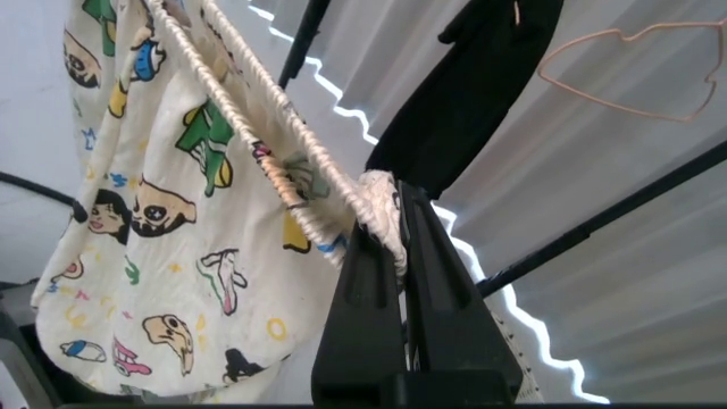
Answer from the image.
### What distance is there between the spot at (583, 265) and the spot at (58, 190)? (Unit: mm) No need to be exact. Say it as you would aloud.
One thousand four hundred one millimetres.

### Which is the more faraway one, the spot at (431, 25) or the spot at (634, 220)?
The spot at (431, 25).

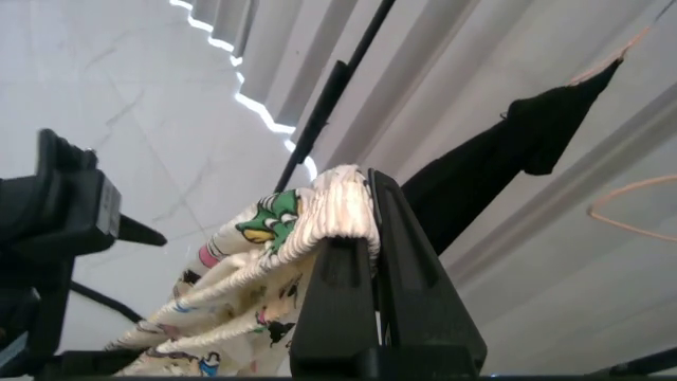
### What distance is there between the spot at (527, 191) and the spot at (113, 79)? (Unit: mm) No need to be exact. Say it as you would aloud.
One thousand five hundred fifty-four millimetres.

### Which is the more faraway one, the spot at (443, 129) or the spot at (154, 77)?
The spot at (154, 77).

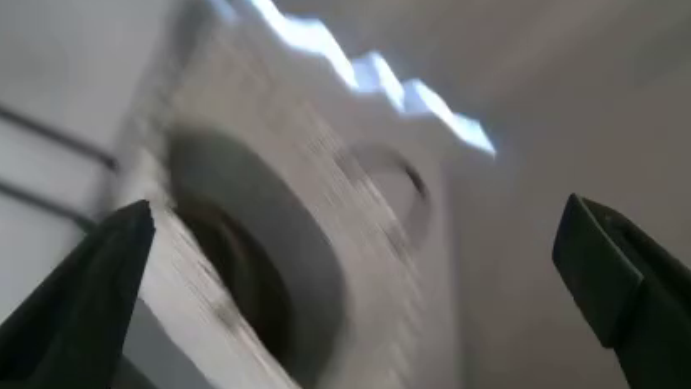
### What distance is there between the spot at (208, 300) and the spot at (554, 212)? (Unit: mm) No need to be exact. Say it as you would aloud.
One thousand nineteen millimetres.

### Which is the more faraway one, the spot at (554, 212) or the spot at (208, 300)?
The spot at (554, 212).

